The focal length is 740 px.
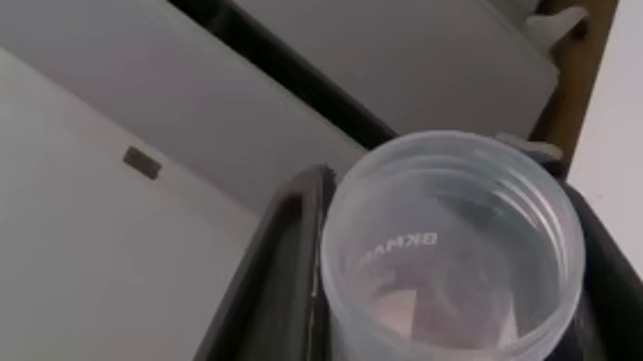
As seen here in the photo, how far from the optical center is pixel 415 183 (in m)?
0.10

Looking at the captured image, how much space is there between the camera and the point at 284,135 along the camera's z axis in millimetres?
1166

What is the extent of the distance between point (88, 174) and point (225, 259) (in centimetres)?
19.2

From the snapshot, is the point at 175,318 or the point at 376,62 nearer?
the point at 175,318

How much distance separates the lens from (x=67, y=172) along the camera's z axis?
870 millimetres

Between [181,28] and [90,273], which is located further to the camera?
[181,28]

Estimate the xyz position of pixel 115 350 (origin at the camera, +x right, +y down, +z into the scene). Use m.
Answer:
(-0.269, 0.224, 0.969)

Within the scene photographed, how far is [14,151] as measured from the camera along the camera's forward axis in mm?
858

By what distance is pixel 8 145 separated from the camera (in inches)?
33.61

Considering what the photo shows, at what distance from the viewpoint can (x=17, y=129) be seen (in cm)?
84.8

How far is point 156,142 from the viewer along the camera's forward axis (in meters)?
1.12

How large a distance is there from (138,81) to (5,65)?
0.867ft

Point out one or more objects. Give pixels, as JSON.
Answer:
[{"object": "tube", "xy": [438, 330]}]

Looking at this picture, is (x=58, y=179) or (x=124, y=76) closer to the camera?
(x=58, y=179)

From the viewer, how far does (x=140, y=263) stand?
92.2 centimetres

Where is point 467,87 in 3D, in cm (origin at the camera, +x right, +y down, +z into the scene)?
(35.2, -22.0, 177.4)

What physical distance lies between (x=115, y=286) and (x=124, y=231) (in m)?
0.08

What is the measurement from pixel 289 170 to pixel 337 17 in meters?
0.58
